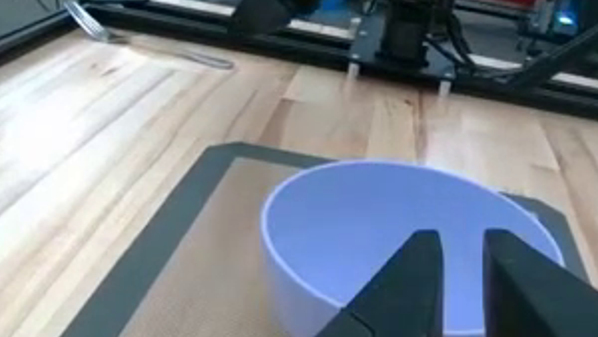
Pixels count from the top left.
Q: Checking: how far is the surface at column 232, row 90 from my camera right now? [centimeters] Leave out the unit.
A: 66
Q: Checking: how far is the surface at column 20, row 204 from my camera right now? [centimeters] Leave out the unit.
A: 44
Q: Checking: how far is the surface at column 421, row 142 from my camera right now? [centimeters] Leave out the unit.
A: 60
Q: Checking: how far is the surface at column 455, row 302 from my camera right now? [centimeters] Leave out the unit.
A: 36
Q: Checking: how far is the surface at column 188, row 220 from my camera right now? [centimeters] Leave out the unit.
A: 44
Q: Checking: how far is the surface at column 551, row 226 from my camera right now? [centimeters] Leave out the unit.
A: 49
